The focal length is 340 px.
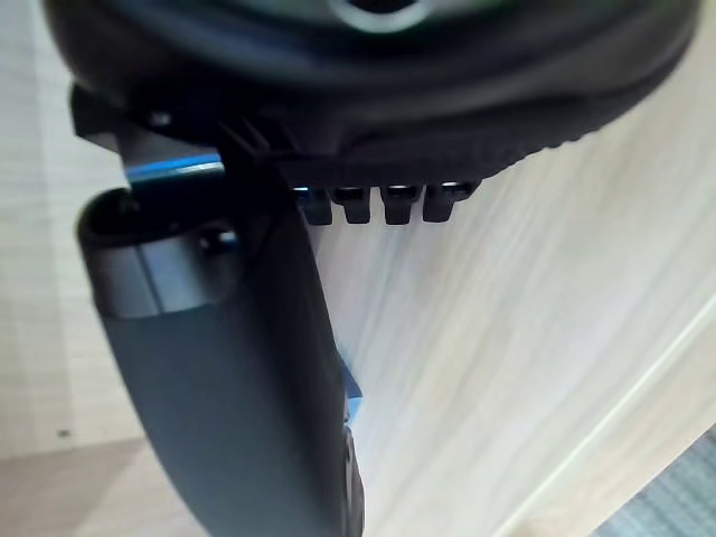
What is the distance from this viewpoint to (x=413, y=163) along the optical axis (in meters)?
0.07

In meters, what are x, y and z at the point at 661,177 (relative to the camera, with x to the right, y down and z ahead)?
(0.108, -0.035, 0.122)

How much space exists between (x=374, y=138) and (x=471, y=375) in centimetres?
16.1

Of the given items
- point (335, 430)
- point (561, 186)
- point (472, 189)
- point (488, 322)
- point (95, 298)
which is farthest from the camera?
point (488, 322)

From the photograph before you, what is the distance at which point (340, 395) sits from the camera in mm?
88

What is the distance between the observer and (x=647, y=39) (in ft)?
0.22

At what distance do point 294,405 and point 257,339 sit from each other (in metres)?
0.02

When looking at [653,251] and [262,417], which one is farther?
[653,251]

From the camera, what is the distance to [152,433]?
60mm

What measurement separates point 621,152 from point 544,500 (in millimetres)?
150

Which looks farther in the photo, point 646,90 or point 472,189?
point 472,189

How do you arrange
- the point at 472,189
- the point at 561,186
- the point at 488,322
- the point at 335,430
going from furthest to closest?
the point at 488,322 > the point at 561,186 > the point at 472,189 > the point at 335,430

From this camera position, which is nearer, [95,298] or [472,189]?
[95,298]

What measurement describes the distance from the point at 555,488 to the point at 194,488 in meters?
0.15

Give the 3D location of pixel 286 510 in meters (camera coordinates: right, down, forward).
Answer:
(-0.016, 0.048, 0.069)

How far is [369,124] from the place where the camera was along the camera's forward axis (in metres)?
0.06

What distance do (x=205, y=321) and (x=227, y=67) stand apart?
1.51 inches

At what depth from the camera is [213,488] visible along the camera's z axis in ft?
0.21

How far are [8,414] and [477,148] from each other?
0.55m

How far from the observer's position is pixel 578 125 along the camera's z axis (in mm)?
70

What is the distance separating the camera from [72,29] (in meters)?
0.05

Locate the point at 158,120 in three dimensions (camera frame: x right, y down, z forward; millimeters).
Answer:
(-33, -25, 54)

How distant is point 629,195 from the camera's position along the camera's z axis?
0.13m
